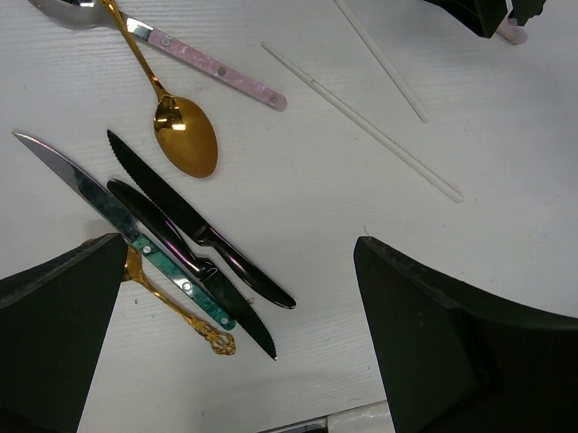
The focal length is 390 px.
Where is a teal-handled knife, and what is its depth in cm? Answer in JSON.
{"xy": [94, 193], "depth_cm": 30.4}
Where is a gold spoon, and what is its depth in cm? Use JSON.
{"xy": [183, 130], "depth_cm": 28.8}
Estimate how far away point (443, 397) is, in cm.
8.2
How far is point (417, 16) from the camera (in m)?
0.326
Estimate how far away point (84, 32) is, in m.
0.285
